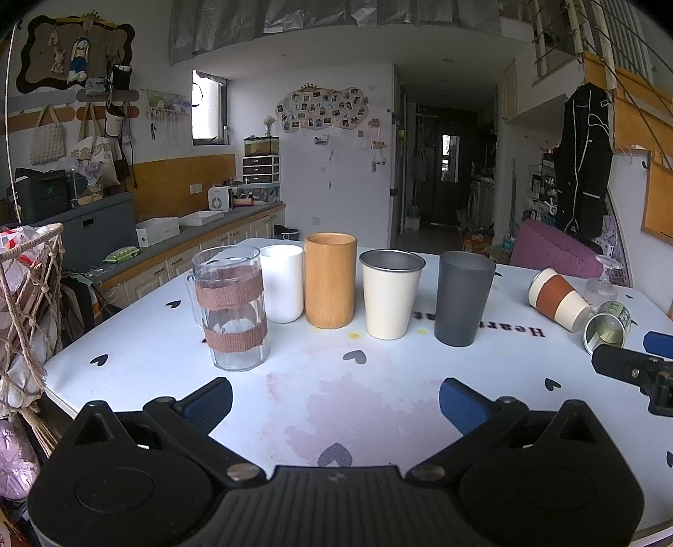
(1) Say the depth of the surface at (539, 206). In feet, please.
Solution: 4.7 feet.
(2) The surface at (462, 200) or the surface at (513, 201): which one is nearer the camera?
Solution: That's the surface at (513, 201).
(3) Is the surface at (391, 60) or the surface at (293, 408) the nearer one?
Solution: The surface at (293, 408) is nearer.
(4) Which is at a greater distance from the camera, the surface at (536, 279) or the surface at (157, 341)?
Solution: Farther: the surface at (536, 279)
